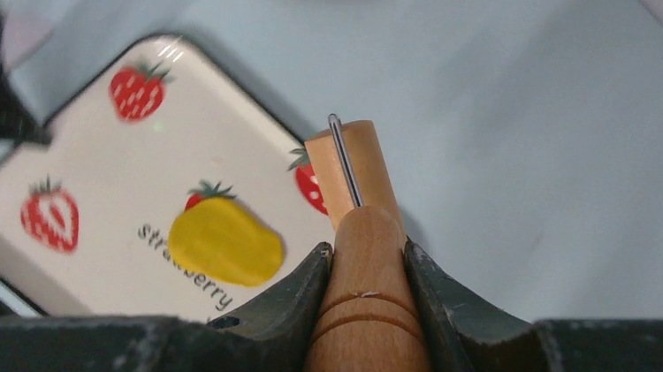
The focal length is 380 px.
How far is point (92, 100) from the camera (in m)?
0.356
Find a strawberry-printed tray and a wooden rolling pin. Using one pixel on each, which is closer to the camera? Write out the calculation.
Strawberry-printed tray: at (163, 174), depth ≈ 36.0 cm
Wooden rolling pin: at (366, 370), depth ≈ 7.7 cm
Depths: 7.7 < 36.0
Closer to the camera: wooden rolling pin
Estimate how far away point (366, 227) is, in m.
0.133
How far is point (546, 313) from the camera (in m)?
0.410
